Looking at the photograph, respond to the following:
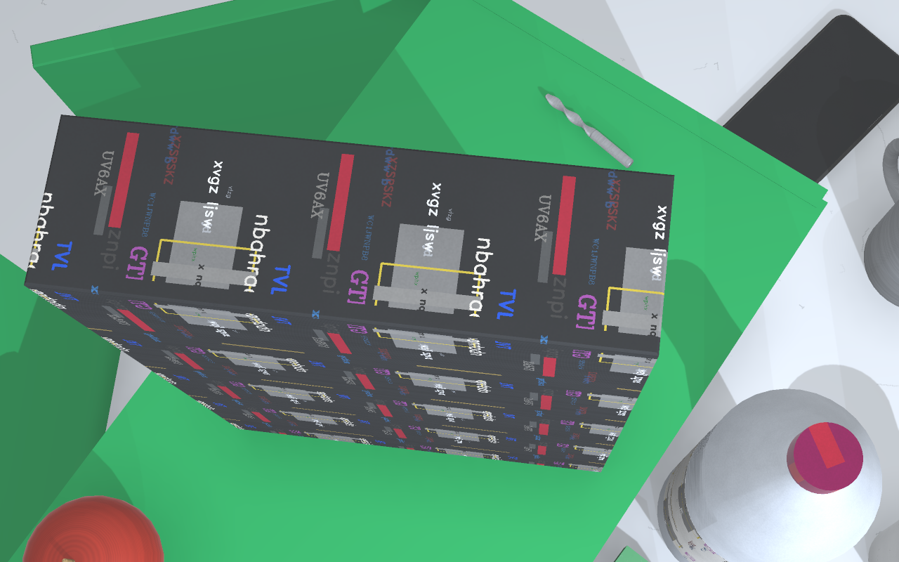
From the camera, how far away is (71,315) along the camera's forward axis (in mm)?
412

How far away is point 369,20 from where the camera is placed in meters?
0.750

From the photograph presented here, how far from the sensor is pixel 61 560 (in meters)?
0.584

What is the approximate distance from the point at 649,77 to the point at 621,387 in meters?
0.570

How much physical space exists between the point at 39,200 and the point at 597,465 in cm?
52.3

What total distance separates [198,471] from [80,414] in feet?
0.733

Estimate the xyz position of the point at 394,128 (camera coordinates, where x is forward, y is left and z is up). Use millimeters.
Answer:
(695, 30, 83)

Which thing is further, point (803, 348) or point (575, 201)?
point (803, 348)

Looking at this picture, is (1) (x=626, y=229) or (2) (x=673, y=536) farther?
(2) (x=673, y=536)

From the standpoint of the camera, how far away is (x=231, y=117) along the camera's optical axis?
83.7cm

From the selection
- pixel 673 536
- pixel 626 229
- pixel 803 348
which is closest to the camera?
pixel 626 229

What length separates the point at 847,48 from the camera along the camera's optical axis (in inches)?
36.65

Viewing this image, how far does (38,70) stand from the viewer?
723 mm

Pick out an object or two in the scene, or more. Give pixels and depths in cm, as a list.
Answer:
- box (364, 284): 36.9 cm

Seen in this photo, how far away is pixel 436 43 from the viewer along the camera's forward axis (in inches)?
27.81

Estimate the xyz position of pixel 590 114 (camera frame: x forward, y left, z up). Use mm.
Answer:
(690, -76, 90)

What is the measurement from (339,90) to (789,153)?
327mm

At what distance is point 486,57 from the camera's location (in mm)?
702
